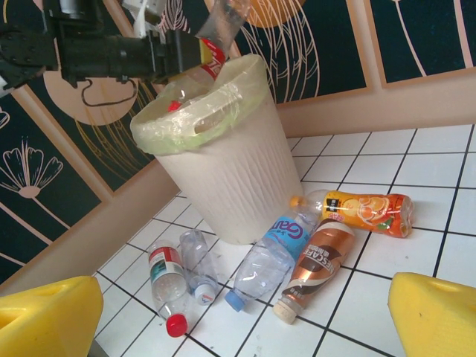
Question: On the horizontal interval spanning the centers of the brown-labelled bottle located at 324,253 and the red cap located at 177,326, which end, left or right, is the red cap located at 177,326 at?
Answer: left

Question: If a scanner read this picture from top to bottom, which of the red cap located at 177,326 or the orange bottle located at 379,213 would get scanned last?
Answer: the red cap

Question: If the red cap located at 177,326 is dragged toward the orange bottle located at 379,213, which side of the red cap located at 177,326 trails, right or left?
Answer: left

